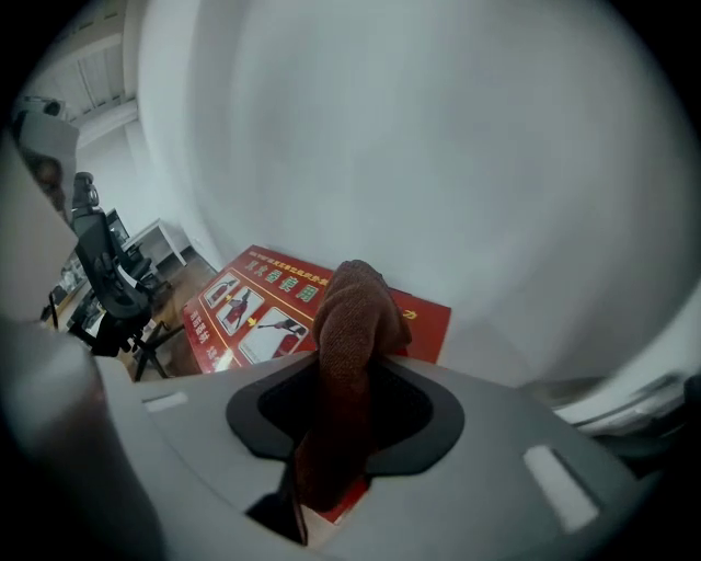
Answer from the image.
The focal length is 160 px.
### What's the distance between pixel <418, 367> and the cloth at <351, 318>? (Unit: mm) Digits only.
47

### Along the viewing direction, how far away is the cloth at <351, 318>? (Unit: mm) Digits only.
96

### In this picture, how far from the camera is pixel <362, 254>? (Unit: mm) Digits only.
184

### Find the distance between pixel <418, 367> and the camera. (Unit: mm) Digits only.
80

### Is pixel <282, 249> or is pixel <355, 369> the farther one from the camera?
pixel <282, 249>

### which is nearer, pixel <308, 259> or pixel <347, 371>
pixel <347, 371>

